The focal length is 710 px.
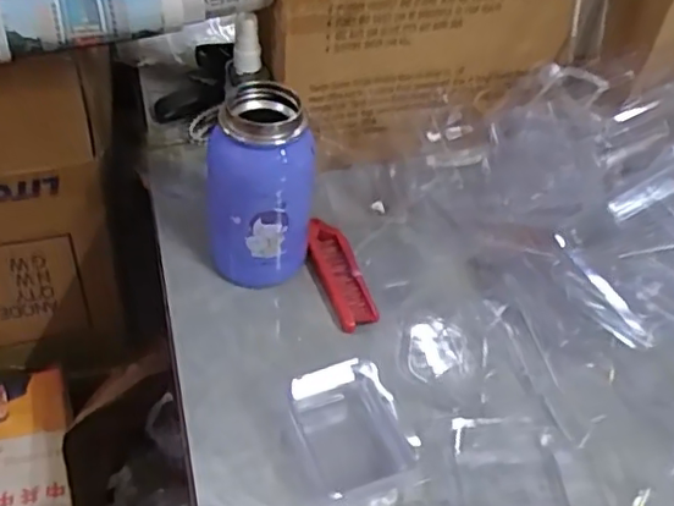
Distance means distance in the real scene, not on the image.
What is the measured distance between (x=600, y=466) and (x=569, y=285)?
0.128 m

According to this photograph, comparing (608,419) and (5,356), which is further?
(5,356)

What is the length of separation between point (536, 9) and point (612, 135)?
129mm

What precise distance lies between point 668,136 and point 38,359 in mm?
692

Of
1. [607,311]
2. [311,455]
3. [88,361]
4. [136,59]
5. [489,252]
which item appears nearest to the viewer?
[311,455]

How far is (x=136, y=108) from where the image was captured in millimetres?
746

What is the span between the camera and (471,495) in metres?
0.440

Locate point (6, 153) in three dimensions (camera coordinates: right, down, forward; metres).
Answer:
(-0.286, -0.086, 0.605)

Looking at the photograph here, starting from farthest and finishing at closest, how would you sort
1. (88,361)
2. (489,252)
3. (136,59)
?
(88,361) > (136,59) > (489,252)

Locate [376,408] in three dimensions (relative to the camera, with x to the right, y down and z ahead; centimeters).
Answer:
(2.6, 10.1, 46.2)

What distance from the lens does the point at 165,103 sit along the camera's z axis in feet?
2.286

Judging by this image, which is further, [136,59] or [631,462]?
[136,59]

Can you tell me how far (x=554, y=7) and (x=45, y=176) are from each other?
47.4 cm

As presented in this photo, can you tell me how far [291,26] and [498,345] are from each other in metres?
0.283

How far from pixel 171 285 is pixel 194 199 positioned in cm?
9.8

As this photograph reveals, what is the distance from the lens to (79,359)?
82.6cm

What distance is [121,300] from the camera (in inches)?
30.65

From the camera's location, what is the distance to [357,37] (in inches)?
22.48

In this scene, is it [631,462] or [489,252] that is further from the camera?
[489,252]

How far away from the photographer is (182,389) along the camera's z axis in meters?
0.474

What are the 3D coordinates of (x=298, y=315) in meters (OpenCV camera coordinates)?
(-0.029, 0.047, 0.529)

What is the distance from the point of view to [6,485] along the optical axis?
2.273 ft

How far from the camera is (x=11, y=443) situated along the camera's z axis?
2.370 feet
